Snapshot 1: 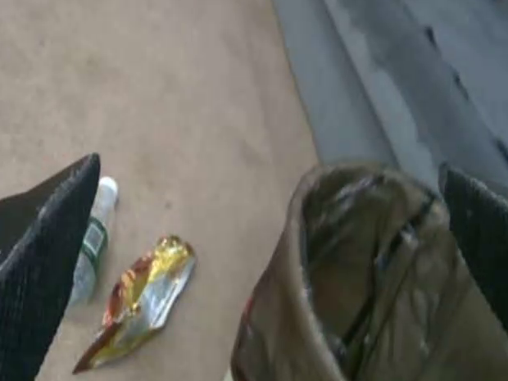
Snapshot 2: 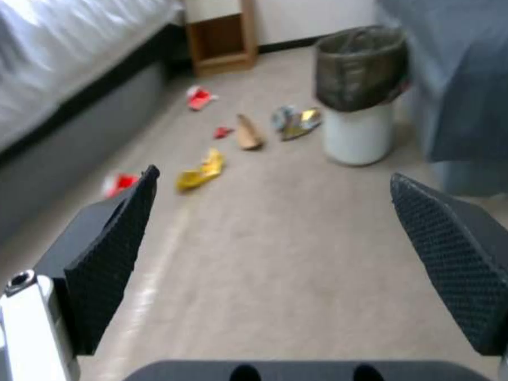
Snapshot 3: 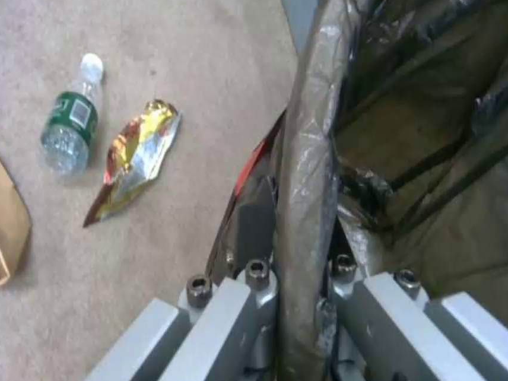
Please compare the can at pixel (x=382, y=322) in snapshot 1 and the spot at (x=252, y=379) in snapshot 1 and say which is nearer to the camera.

The spot at (x=252, y=379) in snapshot 1

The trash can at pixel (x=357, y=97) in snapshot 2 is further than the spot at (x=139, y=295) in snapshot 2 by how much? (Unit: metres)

0.099 metres

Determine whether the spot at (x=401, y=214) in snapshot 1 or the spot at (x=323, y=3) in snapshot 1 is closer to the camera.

The spot at (x=401, y=214) in snapshot 1

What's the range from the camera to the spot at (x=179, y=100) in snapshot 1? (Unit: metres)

0.798 metres

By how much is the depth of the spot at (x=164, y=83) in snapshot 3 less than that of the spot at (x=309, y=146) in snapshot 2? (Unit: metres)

0.447 metres

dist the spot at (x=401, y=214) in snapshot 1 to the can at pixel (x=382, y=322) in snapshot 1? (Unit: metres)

0.112 metres

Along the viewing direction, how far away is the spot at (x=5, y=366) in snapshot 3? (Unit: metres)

0.308 metres

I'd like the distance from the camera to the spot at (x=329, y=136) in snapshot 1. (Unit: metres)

0.858 metres

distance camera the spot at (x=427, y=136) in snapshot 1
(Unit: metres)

0.583 metres

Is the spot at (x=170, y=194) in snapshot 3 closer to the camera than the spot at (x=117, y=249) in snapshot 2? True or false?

False

